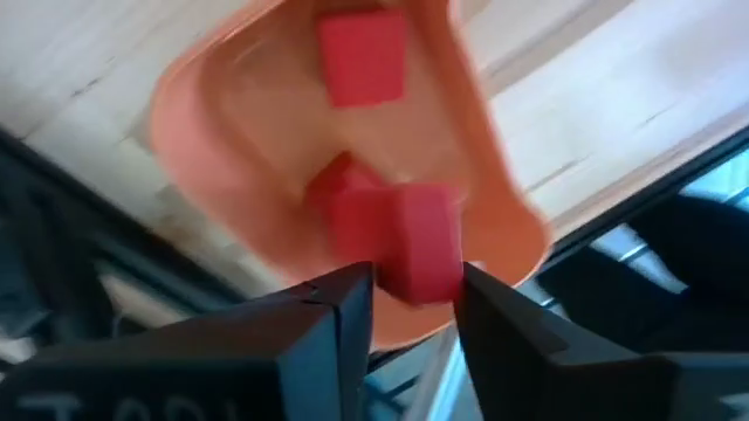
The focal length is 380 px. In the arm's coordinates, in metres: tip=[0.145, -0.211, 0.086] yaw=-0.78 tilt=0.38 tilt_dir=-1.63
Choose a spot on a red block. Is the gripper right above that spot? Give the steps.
Red block: at (363, 35)
Where the gripper would land: (348, 139)
Error right in the image ~ 0.005 m
Error up in the image ~ 0.051 m
Image right, in the arm's axes = (cos(yaw), sin(yaw)) = (cos(-0.78), sin(-0.78)) = (0.711, -0.703)
Image up, in the arm's axes = (-sin(yaw), cos(yaw)) = (0.703, 0.711)
Move = error right * image right + error up * image up = 0.005 * (0.711, -0.703) + 0.051 * (0.703, 0.711) = (0.039, 0.033) m
Goal = tip + move = (0.145, -0.211) + (0.039, 0.033) = (0.184, -0.178) m
Length of the move = sqrt(0.039**2 + 0.033**2) = 0.051 m
Lined up (within 0.02 m)? 0.051 >= 0.02, so no
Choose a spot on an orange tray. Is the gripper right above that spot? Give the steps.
Orange tray: at (251, 132)
Where the gripper would land: (348, 139)
Error right in the image ~ -0.044 m
Error up in the image ~ 0.009 m
Image right, in the arm's axes = (cos(yaw), sin(yaw)) = (cos(-0.78), sin(-0.78)) = (0.711, -0.703)
Image up, in the arm's axes = (-sin(yaw), cos(yaw)) = (0.703, 0.711)
Move = error right * image right + error up * image up = -0.044 * (0.711, -0.703) + 0.009 * (0.703, 0.711) = (-0.025, 0.037) m
Goal = tip + move = (0.145, -0.211) + (-0.025, 0.037) = (0.120, -0.174) m
Length of the move = sqrt((-0.025)**2 + 0.037**2) = 0.045 m
Lined up (within 0.02 m)? 0.045 >= 0.02, so no
